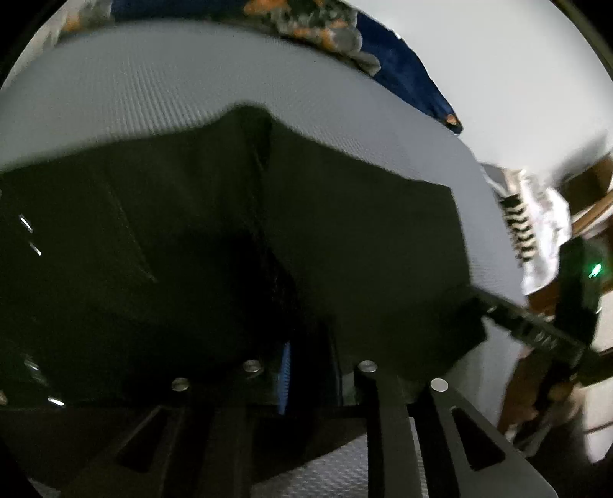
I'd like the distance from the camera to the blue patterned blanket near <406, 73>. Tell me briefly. It's about 349 mm away.
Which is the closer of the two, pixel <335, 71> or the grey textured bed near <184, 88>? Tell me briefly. The grey textured bed near <184, 88> sits closer.
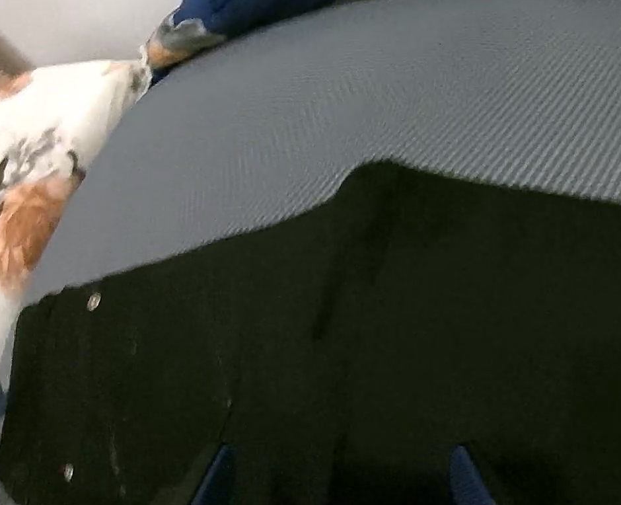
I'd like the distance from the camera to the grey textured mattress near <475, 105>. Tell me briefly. It's about 234 mm away.
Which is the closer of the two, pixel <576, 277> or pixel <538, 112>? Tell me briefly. Pixel <576, 277> sits closer.
